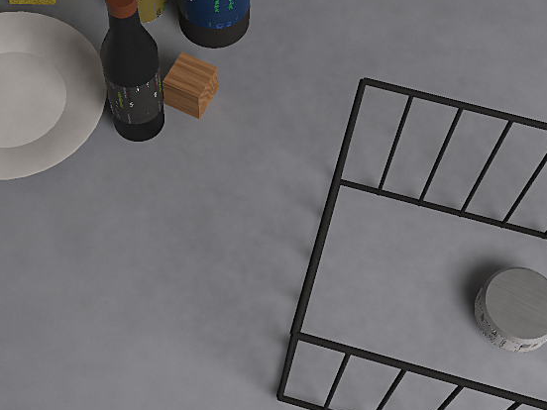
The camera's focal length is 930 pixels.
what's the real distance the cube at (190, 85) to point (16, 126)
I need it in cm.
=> ~21.0 cm
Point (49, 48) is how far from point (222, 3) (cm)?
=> ~22.4 cm
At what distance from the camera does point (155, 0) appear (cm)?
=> ~111.5 cm
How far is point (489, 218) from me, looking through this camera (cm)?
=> ~104.7 cm
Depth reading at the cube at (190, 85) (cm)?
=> ~105.7 cm
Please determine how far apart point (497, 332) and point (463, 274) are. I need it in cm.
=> ~8.4 cm
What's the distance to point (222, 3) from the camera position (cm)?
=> ~106.0 cm
